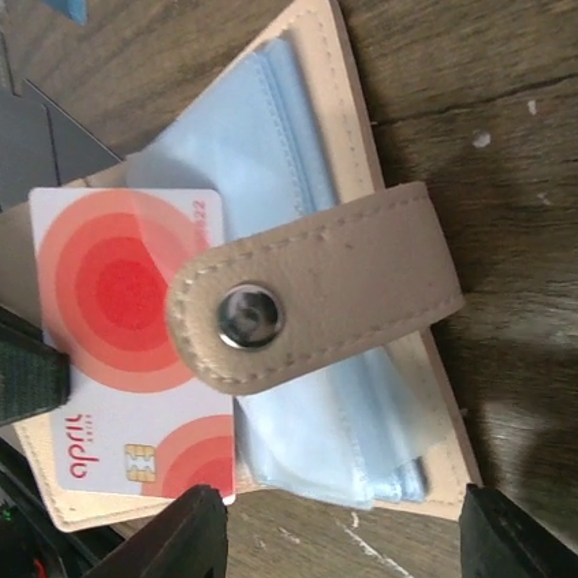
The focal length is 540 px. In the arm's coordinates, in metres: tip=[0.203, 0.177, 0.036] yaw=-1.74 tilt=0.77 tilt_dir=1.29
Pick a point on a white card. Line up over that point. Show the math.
White card: at (126, 340)
Going straight down, the gripper lands at: (406, 473)
Error right in the image ≈ -0.080 m
Error up in the image ≈ 0.012 m
Image right, in the arm's axes = (cos(yaw), sin(yaw)) = (cos(-1.74), sin(-1.74)) = (-0.168, -0.986)
Image up, in the arm's axes = (-sin(yaw), cos(yaw)) = (0.986, -0.168)
Move = error right × image right + error up × image up = -0.080 × (-0.168, -0.986) + 0.012 × (0.986, -0.168) = (0.025, 0.077) m
Target = tip + move = (0.203, 0.177) + (0.025, 0.077) = (0.228, 0.254) m
Length of the move = √(0.025² + 0.077²) = 0.081 m
Lined up already (within 0.02 m)? 0.081 ≥ 0.02, so no
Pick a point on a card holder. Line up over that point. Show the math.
Card holder: at (338, 120)
Going straight down, the gripper lands at: (406, 473)
Error right in the image ≈ -0.020 m
Error up in the image ≈ 0.066 m
Image right, in the arm's axes = (cos(yaw), sin(yaw)) = (cos(-1.74), sin(-1.74)) = (-0.168, -0.986)
Image up, in the arm's axes = (-sin(yaw), cos(yaw)) = (0.986, -0.168)
Move = error right × image right + error up × image up = -0.020 × (-0.168, -0.986) + 0.066 × (0.986, -0.168) = (0.068, 0.009) m
Target = tip + move = (0.203, 0.177) + (0.068, 0.009) = (0.271, 0.186) m
Length of the move = √(0.068² + 0.009²) = 0.069 m
Lined up already (within 0.02 m)? 0.069 ≥ 0.02, so no
